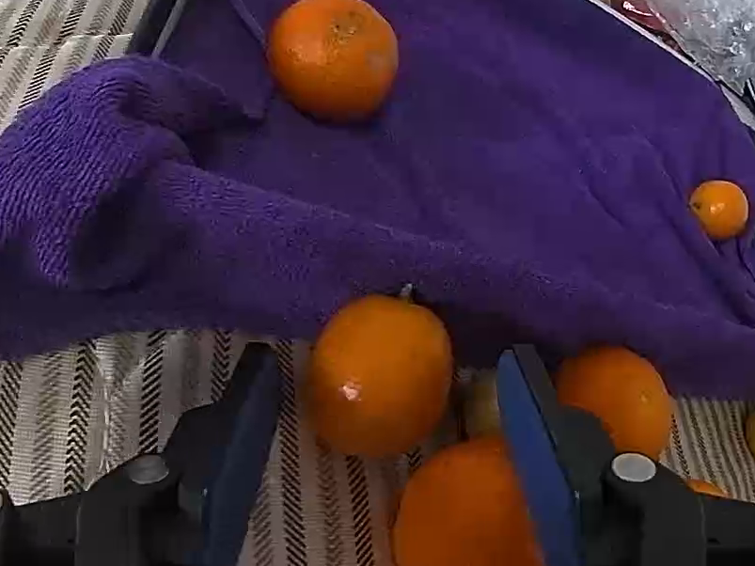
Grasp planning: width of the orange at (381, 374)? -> Roughly 3.2 cm
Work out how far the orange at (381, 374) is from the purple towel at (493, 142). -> Roughly 12.8 cm
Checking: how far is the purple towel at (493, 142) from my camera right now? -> Roughly 21.8 cm
